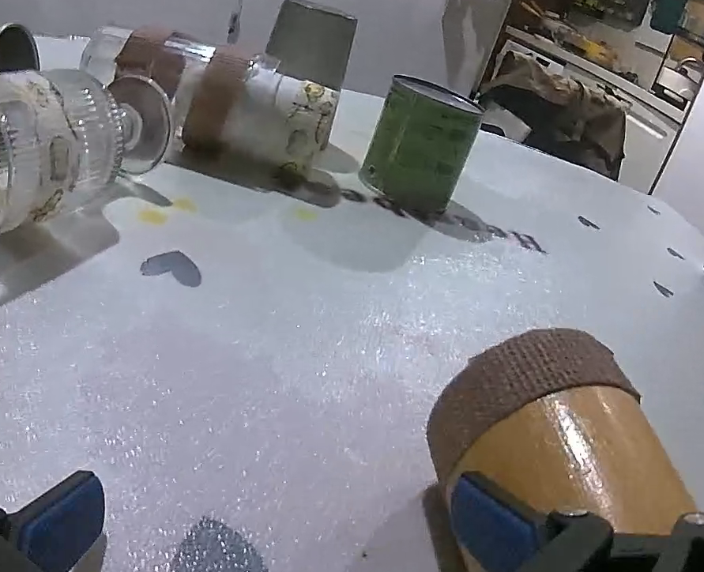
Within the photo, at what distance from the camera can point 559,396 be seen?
15.3cm

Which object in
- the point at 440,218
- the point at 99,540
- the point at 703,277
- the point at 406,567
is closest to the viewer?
the point at 99,540

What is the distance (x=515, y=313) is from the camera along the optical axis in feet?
1.148

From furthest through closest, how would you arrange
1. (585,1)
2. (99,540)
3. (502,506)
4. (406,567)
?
1. (585,1)
2. (406,567)
3. (99,540)
4. (502,506)

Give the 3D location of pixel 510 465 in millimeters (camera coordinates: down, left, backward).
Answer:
(46, -42, -145)

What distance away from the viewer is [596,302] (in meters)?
0.414

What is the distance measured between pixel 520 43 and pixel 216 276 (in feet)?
10.869

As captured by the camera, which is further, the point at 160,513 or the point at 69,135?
the point at 69,135

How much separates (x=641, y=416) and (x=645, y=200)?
818 millimetres

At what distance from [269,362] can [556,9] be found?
3.805 meters

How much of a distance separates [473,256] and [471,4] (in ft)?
3.555

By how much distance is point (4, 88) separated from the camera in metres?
0.206

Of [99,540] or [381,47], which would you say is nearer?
[99,540]

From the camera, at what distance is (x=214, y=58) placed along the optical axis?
361mm

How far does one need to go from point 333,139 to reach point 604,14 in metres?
3.298

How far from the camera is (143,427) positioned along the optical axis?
0.183 m

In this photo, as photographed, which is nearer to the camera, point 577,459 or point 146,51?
point 577,459

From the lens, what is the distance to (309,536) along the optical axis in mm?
170

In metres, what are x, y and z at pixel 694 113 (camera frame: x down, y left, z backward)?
(-0.671, -1.308, -1.897)

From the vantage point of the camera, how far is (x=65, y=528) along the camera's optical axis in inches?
4.28

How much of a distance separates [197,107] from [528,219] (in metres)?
0.305

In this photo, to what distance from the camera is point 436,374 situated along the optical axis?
0.267 metres

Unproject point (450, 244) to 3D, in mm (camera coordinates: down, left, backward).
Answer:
(-29, -68, -403)
